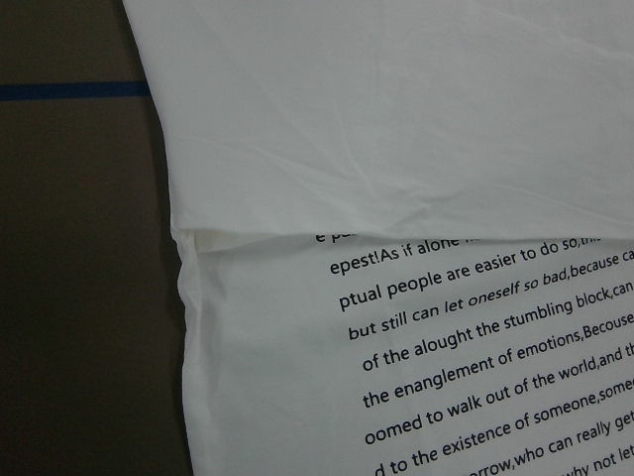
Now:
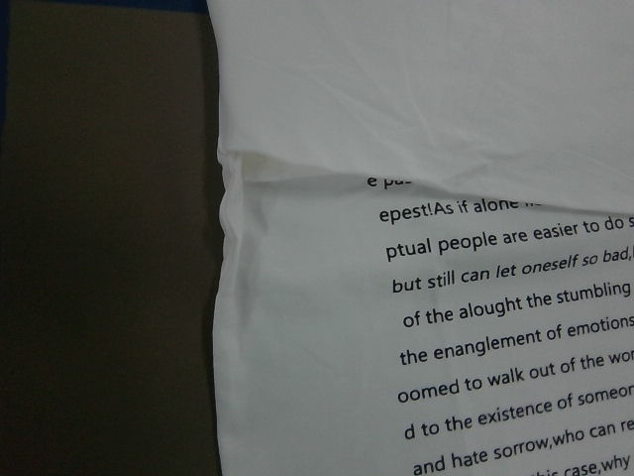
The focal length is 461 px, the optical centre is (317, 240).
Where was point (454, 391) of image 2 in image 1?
[417, 426]
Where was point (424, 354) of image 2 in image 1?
[385, 394]
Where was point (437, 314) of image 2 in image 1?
[394, 355]
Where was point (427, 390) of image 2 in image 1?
[392, 428]
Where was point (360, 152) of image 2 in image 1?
[305, 212]
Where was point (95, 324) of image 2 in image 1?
[70, 408]
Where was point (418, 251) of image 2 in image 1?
[369, 298]
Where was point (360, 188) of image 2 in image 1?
[310, 245]
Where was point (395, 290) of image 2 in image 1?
[352, 337]
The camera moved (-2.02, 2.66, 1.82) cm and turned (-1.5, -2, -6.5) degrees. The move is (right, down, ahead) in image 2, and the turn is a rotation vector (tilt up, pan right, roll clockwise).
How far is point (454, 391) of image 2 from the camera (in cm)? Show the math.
Same point in image 1: (417, 426)
Lens distortion: small
Corrected for the turn = (417, 426) rotated by (1.5, 2, 6.5) degrees = (412, 424)
Shift in x = 412 - 454 = -42 px
Pixels from centre = 412 - 317 = 95 px
Depth = (focal length * move right - pixels from centre * move ahead) / shift = (461 * (-2.02) - 95 * 1.82) / (-42) = (-931.22 - 172.9) / (-42) = -1104.12 / (-42) = 26.3 cm
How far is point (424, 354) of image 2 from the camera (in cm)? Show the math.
Same point in image 1: (385, 394)
Lens distortion: small
Corrected for the turn = (385, 394) rotated by (1.5, 2, 6.5) degrees = (384, 389)
Shift in x = 384 - 424 = -40 px
Pixels from centre = 384 - 317 = 67 px
Depth = (focal length * move right - pixels from centre * move ahead) / shift = (461 * (-2.02) - 67 * 1.82) / (-40) = (-931.22 - 121.94) / (-40) = -1053.16 / (-40) = 26.3 cm
